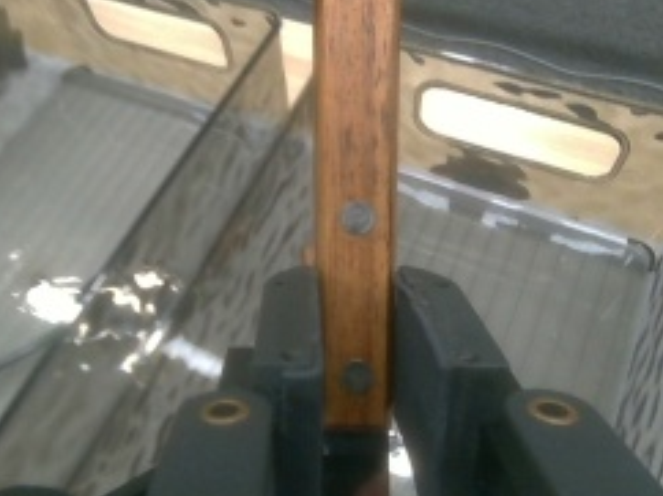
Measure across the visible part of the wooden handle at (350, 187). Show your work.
True size ≈ 1.1 cm
Edge pixels: (316, 187), (393, 187)
Apparent size = 393 - 316 = 77 px
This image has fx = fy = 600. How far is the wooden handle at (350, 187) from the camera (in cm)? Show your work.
Depth = focal length × true size / apparent size = 600 × 1.1 / 77 = 8.6 cm
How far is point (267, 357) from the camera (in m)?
0.074
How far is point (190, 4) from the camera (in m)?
0.265
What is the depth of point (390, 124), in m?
0.089
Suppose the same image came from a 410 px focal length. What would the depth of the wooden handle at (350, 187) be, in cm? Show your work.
Depth = focal length × true size / apparent size = 410 × 1.1 / 77 = 5.9 cm
